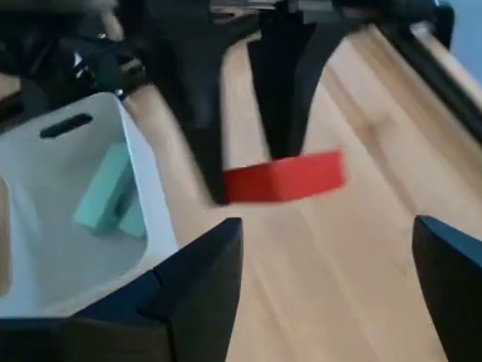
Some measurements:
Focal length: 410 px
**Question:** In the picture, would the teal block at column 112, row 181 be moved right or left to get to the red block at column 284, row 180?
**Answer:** right

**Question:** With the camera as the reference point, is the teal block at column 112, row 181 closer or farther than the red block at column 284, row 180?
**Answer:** farther

